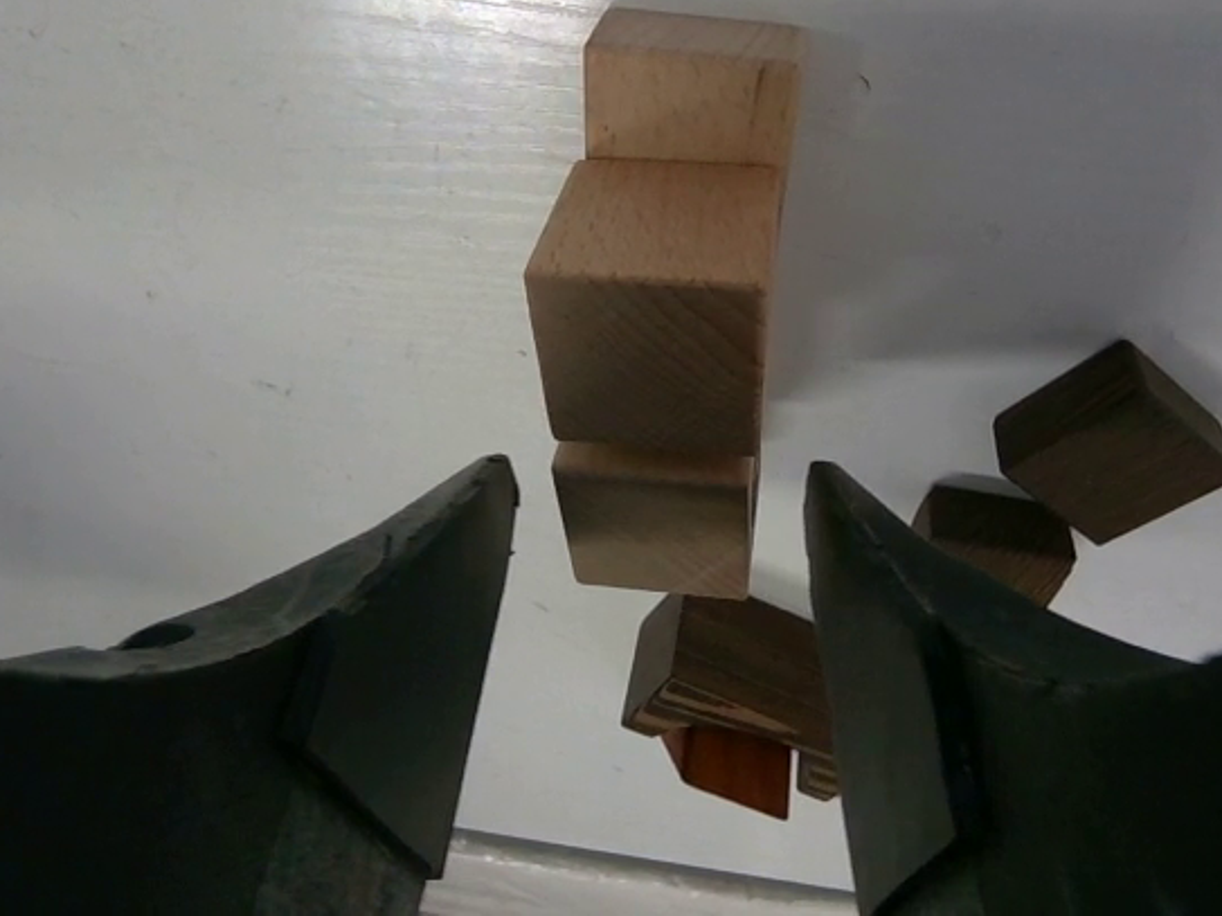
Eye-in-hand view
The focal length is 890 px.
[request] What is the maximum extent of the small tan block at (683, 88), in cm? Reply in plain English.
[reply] In the real world, the longest dimension of the small tan block at (683, 88) is about 2.9 cm.
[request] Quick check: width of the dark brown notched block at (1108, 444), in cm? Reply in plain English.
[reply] The width across the dark brown notched block at (1108, 444) works out to 3.2 cm.
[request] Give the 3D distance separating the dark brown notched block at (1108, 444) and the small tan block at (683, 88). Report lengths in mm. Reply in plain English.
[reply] The straight-line distance between the dark brown notched block at (1108, 444) and the small tan block at (683, 88) is 96 mm.
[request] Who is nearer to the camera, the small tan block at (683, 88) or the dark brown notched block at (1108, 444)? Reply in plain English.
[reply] Between the small tan block at (683, 88) and the dark brown notched block at (1108, 444), the one more in the foreground is the small tan block.
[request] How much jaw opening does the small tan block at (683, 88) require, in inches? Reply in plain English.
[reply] To fit around the small tan block at (683, 88), the fingers should spread 0.8 in.
